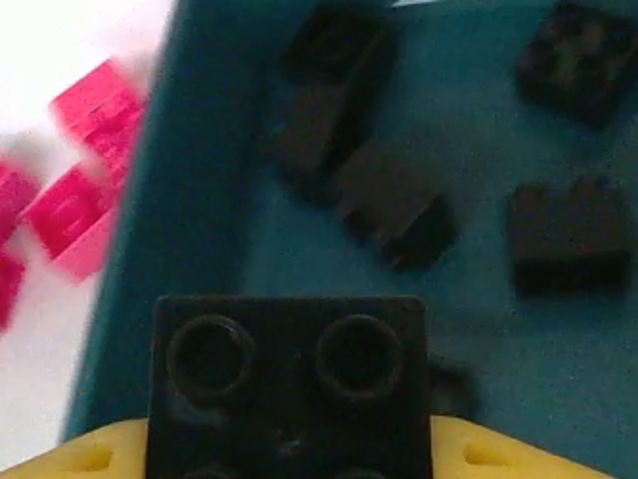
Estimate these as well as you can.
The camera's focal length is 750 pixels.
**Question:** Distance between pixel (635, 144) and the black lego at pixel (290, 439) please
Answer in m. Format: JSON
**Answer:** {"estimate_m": 0.193}

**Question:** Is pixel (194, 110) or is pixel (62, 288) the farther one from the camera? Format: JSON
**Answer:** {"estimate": "pixel (62, 288)"}

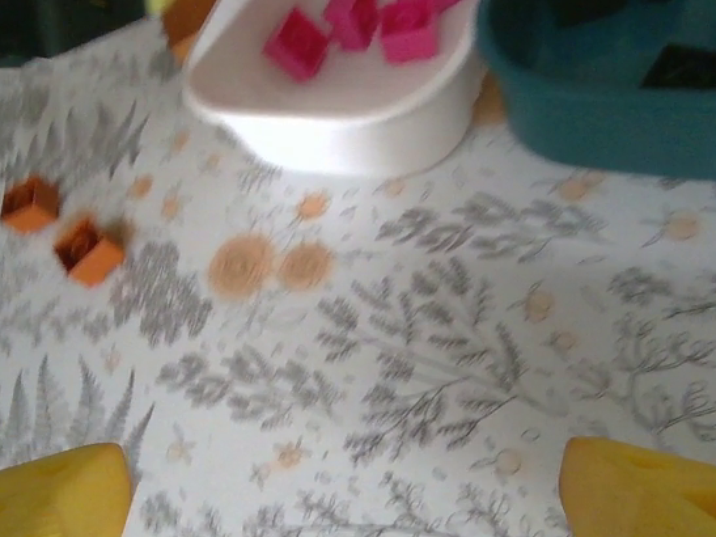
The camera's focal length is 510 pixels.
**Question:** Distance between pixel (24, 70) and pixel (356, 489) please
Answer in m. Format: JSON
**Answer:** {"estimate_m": 0.514}

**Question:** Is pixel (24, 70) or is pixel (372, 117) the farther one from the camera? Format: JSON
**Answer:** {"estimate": "pixel (24, 70)"}

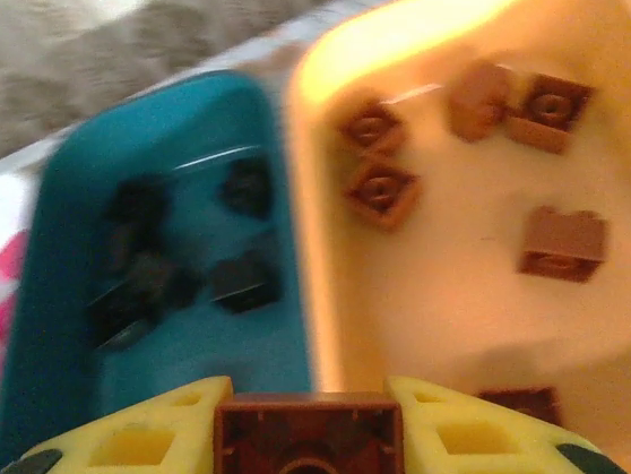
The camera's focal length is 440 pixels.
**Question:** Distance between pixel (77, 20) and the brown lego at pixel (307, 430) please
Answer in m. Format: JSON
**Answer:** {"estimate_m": 0.377}

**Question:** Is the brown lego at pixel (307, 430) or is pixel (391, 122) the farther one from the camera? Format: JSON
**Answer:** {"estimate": "pixel (391, 122)"}

